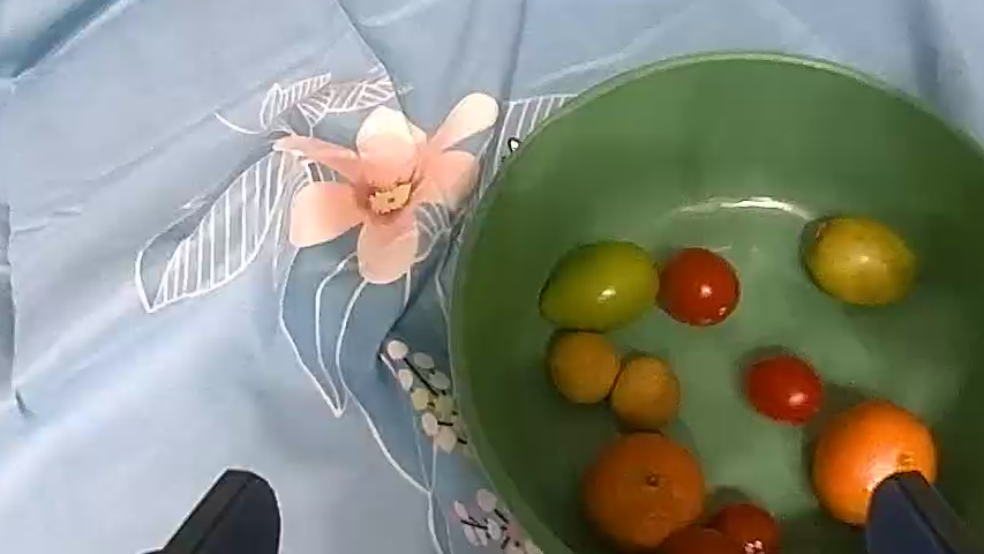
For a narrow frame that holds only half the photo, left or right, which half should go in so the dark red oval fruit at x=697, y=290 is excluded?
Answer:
left
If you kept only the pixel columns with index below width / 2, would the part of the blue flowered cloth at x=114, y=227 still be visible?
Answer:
yes
